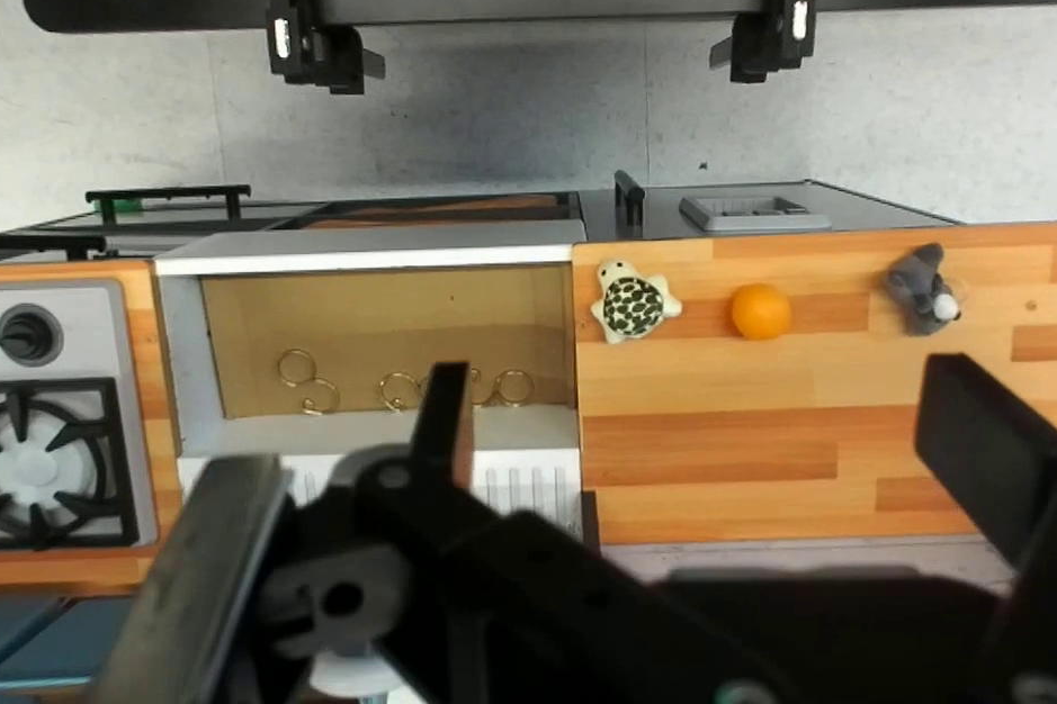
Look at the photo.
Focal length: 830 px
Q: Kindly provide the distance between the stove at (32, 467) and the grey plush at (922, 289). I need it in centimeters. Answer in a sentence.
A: The Euclidean distance from the stove at (32, 467) to the grey plush at (922, 289) measures 69.9 centimeters.
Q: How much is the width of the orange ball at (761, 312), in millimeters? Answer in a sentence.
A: The orange ball at (761, 312) is approximately 45 millimeters in width.
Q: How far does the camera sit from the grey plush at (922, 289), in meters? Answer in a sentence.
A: The depth of the grey plush at (922, 289) is 0.596 meters.
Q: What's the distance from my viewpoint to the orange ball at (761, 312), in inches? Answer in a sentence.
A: The camera sees the orange ball at (761, 312) at a depth of 24.0 inches.
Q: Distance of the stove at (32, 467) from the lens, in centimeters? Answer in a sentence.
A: Measured from the camera, the stove at (32, 467) is 65.8 centimeters away.
